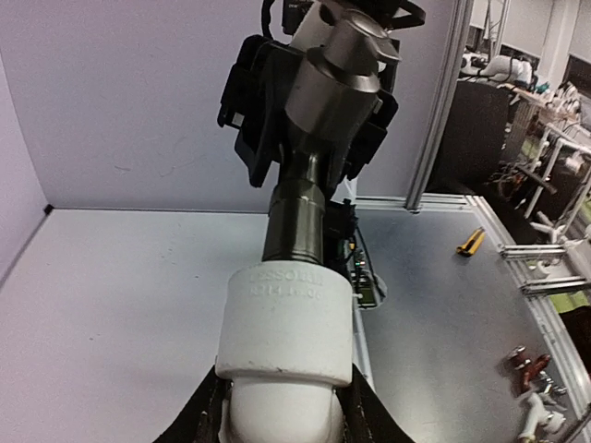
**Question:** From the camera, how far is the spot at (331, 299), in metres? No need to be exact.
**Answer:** 0.08 metres

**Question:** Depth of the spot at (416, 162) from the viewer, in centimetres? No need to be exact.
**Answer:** 74 centimetres

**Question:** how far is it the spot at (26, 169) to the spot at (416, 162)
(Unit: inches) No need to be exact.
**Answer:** 41 inches

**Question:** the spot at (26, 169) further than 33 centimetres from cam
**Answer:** Yes

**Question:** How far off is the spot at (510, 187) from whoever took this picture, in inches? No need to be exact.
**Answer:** 81 inches

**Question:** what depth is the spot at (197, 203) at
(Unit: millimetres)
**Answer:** 784 millimetres

